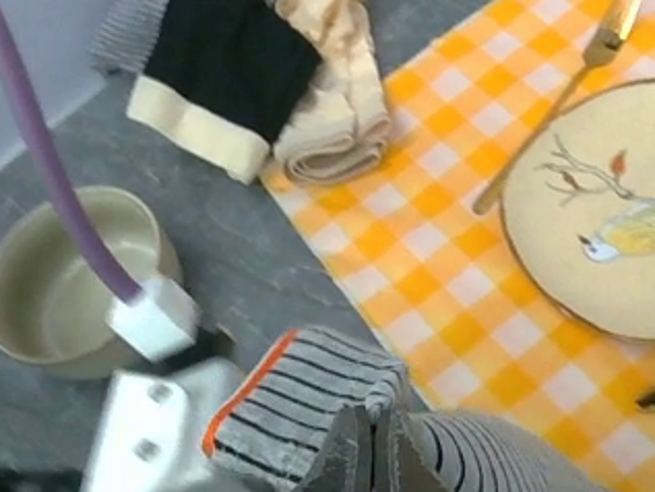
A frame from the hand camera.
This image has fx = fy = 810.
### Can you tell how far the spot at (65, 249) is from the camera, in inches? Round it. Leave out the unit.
26

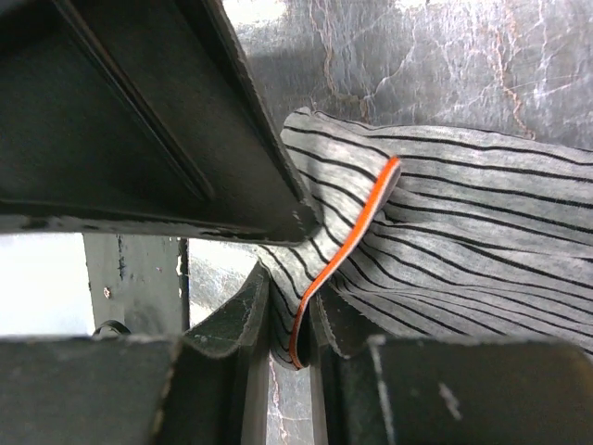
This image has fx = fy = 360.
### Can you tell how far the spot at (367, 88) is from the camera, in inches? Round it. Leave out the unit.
5

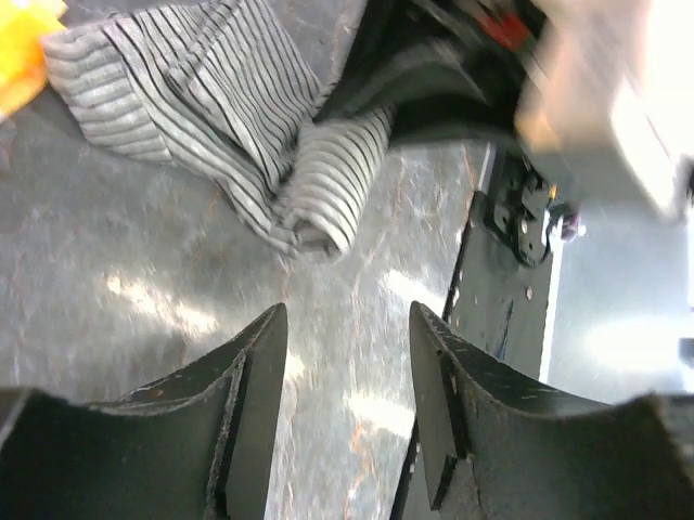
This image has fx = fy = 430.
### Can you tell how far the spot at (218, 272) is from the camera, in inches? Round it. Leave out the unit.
8

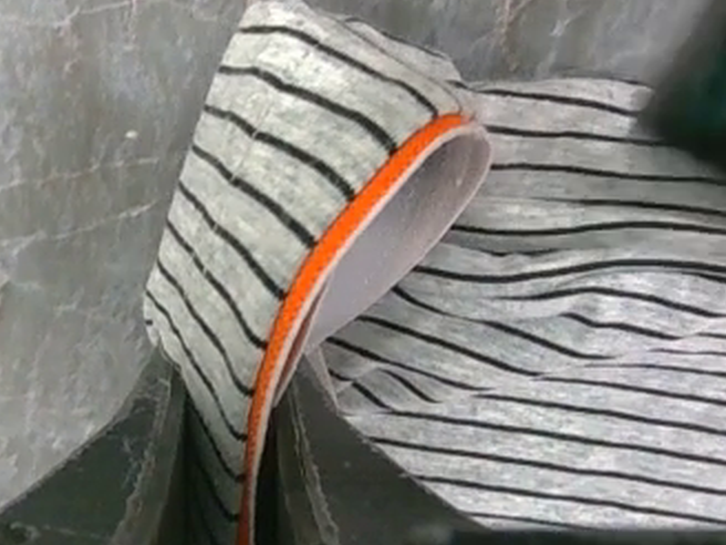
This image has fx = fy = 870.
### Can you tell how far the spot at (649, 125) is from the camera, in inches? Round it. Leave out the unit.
7

